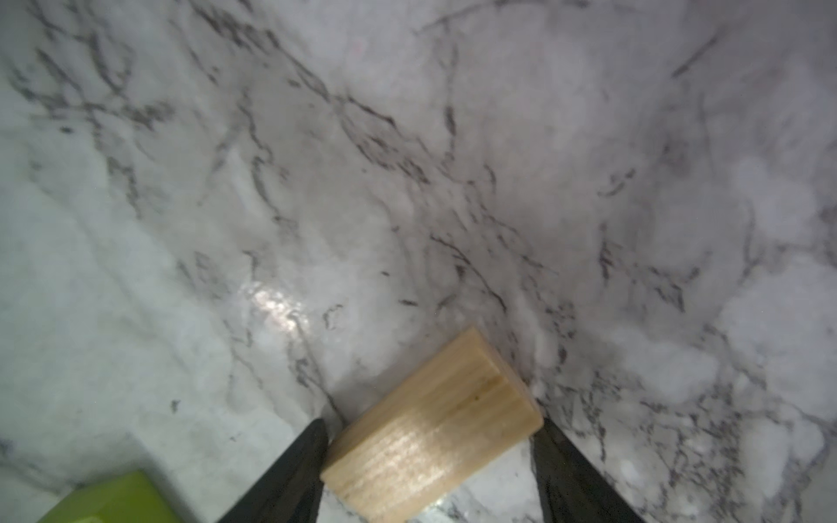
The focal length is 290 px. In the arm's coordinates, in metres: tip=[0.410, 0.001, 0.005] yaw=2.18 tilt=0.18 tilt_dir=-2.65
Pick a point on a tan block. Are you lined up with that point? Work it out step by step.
Tan block: at (434, 426)
Spot straight below the gripper: (428, 437)
Error right in the picture ≈ 0.002 m
Error up in the picture ≈ 0.015 m
Picture right, in the arm's axes = (cos(yaw), sin(yaw)) = (cos(2.18), sin(2.18)) = (-0.572, 0.820)
Picture up, in the arm's axes = (-sin(yaw), cos(yaw)) = (-0.820, -0.572)
Move = error right × picture right + error up × picture up = 0.002 × (-0.572, 0.820) + 0.015 × (-0.820, -0.572) = (-0.013, -0.007) m
Goal = tip + move = (0.410, 0.001) + (-0.013, -0.007) = (0.397, -0.006) m
Length of the move = √((-0.013)² + (-0.007)²) = 0.015 m
Lined up (within 0.02 m)? 0.015 < 0.02, so yes
